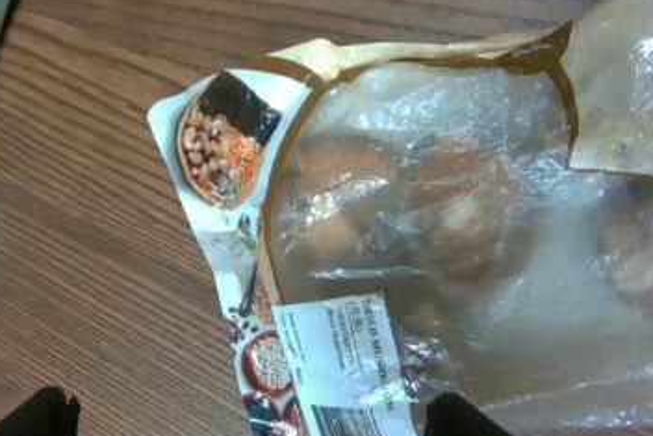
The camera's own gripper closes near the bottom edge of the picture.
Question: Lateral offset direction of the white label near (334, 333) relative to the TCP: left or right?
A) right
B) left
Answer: A)

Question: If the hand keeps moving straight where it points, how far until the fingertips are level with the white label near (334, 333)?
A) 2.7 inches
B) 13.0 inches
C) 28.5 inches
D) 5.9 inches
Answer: A)

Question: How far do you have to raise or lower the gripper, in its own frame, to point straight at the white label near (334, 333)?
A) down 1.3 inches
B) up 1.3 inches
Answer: A)

